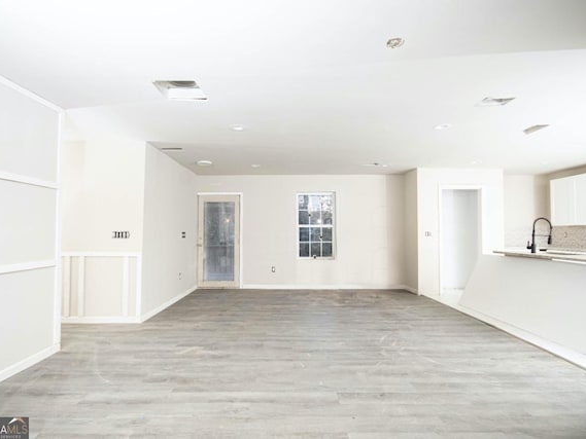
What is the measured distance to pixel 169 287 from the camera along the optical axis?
5.12 m

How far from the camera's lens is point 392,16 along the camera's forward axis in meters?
1.71

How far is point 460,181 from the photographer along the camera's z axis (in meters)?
6.02

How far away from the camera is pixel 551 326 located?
131 inches

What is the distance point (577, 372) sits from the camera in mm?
2613

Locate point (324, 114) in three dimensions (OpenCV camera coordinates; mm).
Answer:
(339, -1110, 3211)

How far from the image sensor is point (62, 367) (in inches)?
108

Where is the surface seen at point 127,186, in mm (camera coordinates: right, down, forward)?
(-2279, -454, 4177)

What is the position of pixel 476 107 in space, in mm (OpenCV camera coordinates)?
(1828, -1119, 3032)

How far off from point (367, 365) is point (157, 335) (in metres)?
2.42

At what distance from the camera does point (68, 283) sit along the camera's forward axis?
4117mm

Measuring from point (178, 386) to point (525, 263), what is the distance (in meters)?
4.17

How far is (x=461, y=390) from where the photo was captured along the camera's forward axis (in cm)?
234

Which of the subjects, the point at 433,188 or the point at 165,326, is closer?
the point at 165,326

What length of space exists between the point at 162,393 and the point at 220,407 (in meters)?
0.52

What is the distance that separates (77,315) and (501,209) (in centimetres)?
739

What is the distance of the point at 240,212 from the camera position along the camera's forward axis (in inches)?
264

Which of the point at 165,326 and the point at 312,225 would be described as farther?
the point at 312,225

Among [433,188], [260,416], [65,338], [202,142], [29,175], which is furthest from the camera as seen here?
[433,188]

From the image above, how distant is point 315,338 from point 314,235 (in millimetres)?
3459

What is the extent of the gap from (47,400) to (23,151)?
208 centimetres

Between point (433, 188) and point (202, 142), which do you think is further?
point (433, 188)

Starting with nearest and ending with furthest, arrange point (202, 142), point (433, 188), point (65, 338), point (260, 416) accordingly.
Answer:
point (260, 416), point (65, 338), point (202, 142), point (433, 188)
